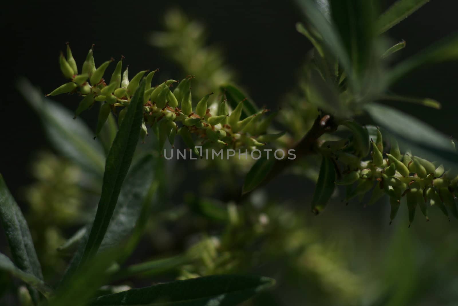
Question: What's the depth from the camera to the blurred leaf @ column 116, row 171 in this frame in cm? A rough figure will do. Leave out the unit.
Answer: 11

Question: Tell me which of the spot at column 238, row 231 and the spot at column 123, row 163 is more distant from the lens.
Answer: spot at column 238, row 231

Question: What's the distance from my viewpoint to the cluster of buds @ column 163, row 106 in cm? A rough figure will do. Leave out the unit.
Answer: 11

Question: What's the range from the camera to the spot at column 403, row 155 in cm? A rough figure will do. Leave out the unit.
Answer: 12

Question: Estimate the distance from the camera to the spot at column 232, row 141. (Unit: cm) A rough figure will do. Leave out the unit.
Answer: 12

